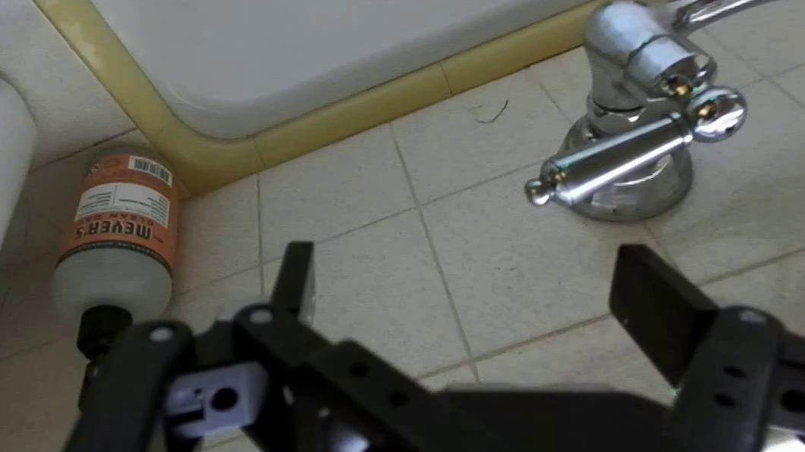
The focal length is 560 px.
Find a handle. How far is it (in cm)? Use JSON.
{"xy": [589, 167], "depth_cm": 20.0}
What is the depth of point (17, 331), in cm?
39.9
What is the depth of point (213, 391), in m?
0.11
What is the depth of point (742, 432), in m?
0.08
